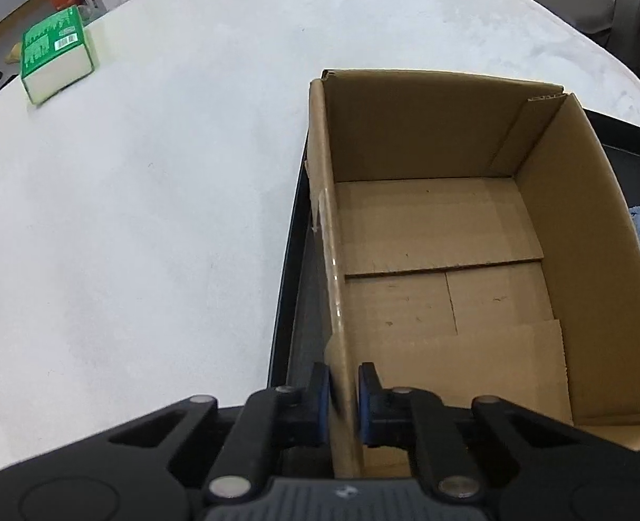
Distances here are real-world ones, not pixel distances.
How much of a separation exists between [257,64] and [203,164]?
0.397 feet

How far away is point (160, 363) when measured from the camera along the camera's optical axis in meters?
0.218

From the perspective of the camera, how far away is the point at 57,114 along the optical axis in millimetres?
340

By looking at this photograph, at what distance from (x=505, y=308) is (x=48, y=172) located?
0.393m

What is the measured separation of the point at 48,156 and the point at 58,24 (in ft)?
0.667

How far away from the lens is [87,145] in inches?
12.15

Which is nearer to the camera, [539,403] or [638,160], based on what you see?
[539,403]

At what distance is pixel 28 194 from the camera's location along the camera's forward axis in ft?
0.968

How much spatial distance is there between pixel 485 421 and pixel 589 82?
14.88 inches

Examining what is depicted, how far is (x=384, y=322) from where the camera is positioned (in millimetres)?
194

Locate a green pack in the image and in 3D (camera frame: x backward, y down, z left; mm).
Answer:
(54,52), at (-322, -238, 305)

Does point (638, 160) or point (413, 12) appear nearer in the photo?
point (638, 160)

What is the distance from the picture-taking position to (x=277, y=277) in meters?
0.234

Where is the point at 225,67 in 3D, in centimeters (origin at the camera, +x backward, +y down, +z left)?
(-32.8, -18.0, 9.0)

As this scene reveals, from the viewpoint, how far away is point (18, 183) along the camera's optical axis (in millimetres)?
304

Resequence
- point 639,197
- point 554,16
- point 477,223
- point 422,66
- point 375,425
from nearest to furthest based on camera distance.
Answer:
point 375,425 < point 477,223 < point 639,197 < point 422,66 < point 554,16

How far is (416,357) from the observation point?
0.607ft

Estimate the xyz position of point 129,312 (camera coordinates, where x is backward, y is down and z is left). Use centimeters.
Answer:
(-23.4, 3.3, 12.5)

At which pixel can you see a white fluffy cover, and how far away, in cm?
(138, 189), 27.6 cm
